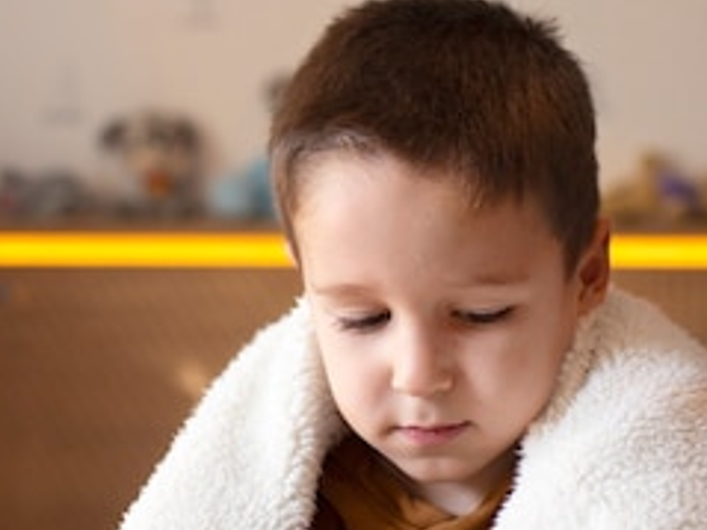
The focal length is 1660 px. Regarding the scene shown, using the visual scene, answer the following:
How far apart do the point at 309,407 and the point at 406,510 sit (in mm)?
100

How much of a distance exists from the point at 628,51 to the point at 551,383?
236 cm

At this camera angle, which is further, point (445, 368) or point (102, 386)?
point (102, 386)

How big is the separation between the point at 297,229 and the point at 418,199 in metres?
0.10

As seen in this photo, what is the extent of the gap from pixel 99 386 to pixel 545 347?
2087 millimetres

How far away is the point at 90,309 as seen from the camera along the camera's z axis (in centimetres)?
305

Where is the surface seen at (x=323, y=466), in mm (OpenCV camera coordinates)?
(-20, 138, 1143)

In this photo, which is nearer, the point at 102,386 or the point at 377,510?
the point at 377,510

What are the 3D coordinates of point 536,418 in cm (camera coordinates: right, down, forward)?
(12, 10, 106)

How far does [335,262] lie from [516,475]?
0.20m

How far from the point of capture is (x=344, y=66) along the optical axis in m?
1.04

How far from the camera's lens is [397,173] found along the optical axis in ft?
3.25

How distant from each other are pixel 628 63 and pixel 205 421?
7.73ft

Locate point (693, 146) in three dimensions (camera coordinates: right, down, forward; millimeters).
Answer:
(677, -236, 3313)

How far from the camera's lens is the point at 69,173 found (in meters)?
3.24

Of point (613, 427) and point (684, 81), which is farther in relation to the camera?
point (684, 81)

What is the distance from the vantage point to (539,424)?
1054 mm

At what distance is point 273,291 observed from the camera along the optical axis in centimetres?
307

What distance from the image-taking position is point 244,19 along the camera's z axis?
10.9ft

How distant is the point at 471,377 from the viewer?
1.02m

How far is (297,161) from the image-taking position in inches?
40.7
